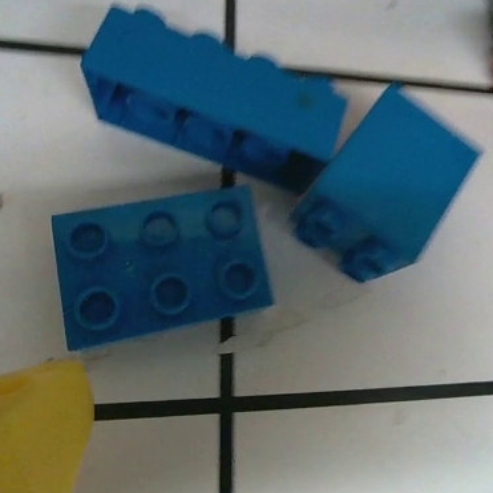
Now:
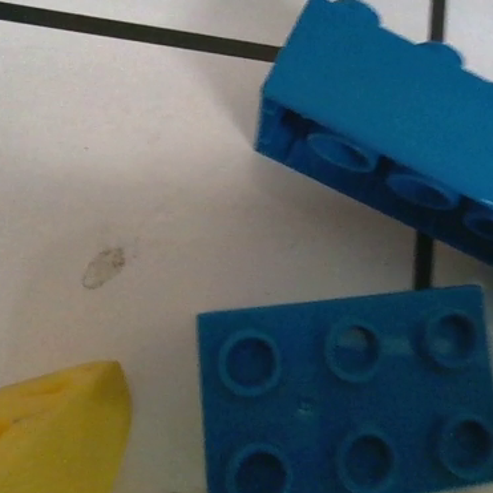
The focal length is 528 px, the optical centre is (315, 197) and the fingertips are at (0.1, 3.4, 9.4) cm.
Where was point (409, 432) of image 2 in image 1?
[200, 274]
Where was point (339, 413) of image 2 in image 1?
[152, 267]
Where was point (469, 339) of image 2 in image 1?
[240, 215]
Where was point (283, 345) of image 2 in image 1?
[110, 227]
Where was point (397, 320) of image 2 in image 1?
[190, 209]
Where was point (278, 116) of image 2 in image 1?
[107, 91]
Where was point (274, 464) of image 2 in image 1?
[108, 300]
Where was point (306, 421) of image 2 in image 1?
[130, 274]
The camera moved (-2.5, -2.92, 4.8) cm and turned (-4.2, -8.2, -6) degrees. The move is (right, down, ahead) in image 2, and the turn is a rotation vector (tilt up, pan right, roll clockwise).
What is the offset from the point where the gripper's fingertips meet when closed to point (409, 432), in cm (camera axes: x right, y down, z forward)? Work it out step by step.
Same point in image 1: (200, 274)
Lens distortion: small
With the camera's turn undone = (200, 274) rotated by (4.2, 8.2, 6) degrees = (273, 225)
Shift in y = 225 - 432 = -207 px
Pixels from centre = 225 - 197 = 28 px
Depth = (focal length * move down - pixels from centre * move ahead) / shift = (528 * (-2.92) - 28 * 4.8) / (-207) = (-1541.76 - 134.4) / (-207) = -1676.16 / (-207) = 8.1 cm
Right of the camera = (x - centre x) * depth / focal length = (409 - 315) * 8.1 / 528 = 1.4 cm
Down from the camera = (y - centre y) * depth / focal length = (432 - 197) * 8.1 / 528 = 3.6 cm
Offset = (right, down, depth) - fingertips = (1.4, 3.6, 8.1) - (0.1, 3.4, 9.4) = (1.3, 0.2, -1.3) cm
Between the fingers? yes
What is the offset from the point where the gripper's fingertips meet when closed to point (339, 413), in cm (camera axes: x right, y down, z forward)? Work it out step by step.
Same point in image 1: (152, 267)
Lens distortion: small
With the camera's turn undone = (152, 267) rotated by (4.2, 8.2, 6) degrees = (228, 213)
Shift in y = 213 - 413 = -200 px
Pixels from centre = 213 - 197 = 16 px
Depth = (focal length * move down - pixels from centre * move ahead) / shift = (528 * (-2.92) - 16 * 4.8) / (-200) = (-1541.76 - 76.8) / (-200) = -1618.56 / (-200) = 8.1 cm
Right of the camera = (x - centre x) * depth / focal length = (339 - 315) * 8.1 / 528 = 0.4 cm
Down from the camera = (y - centre y) * depth / focal length = (413 - 197) * 8.1 / 528 = 3.3 cm
Offset = (right, down, depth) - fingertips = (0.4, 3.3, 8.1) - (0.1, 3.4, 9.4) = (0.3, -0.1, -1.3) cm
Between the fingers? yes
